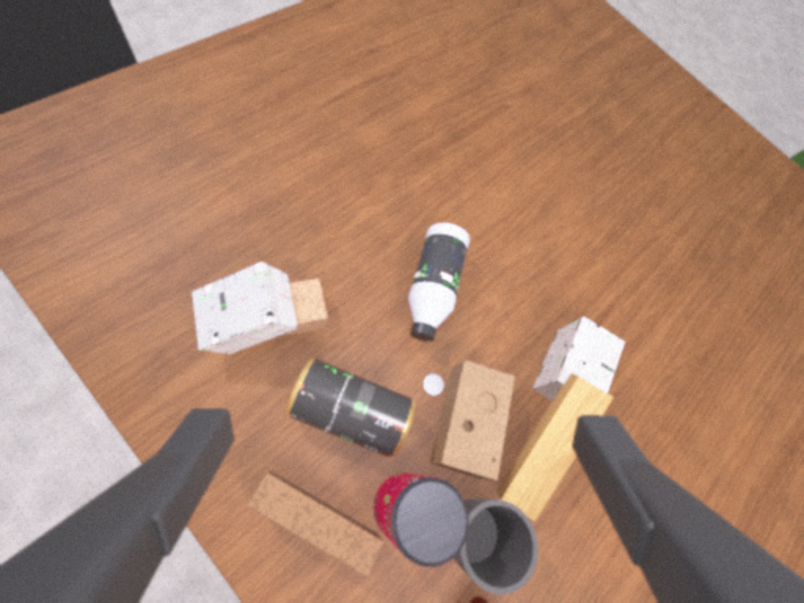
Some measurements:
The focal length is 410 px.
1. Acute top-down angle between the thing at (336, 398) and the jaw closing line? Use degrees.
20°
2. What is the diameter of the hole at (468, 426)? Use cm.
1.3cm
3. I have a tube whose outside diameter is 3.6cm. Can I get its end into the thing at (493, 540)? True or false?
true
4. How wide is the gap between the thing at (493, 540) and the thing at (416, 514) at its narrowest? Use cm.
0.9cm
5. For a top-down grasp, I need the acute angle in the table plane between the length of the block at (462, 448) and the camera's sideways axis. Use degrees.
74°
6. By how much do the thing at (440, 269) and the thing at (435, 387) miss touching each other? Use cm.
4.0cm
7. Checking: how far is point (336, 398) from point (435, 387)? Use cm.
13.8cm
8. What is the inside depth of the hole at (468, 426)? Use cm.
1.2cm
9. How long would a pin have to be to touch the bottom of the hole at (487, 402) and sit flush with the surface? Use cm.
0.5cm
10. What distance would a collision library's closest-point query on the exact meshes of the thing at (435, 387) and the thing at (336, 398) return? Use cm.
3.5cm
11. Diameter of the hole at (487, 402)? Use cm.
2.4cm
